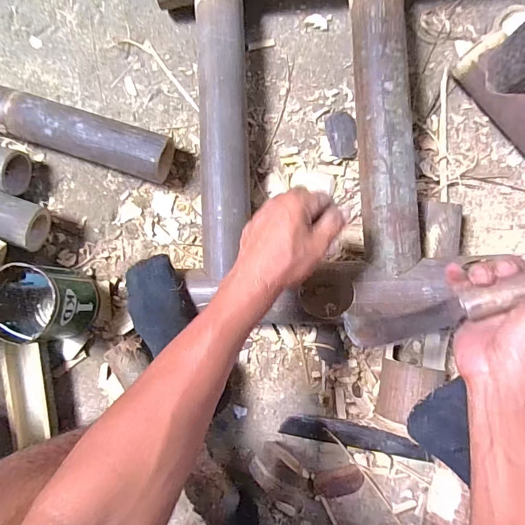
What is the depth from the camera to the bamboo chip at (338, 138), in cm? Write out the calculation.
Opposite edges: (340, 110), (342, 159)
Physical size across the line of sight ~ 7.1 cm
Size in the image = sqrt((342 - 340)**2 + (159 - 110)**2) = 49 px
Focal length ~ 400 px
Depth = focal length * physical size / size in the image = 400 * 7.1 / 49 = 58.0 cm
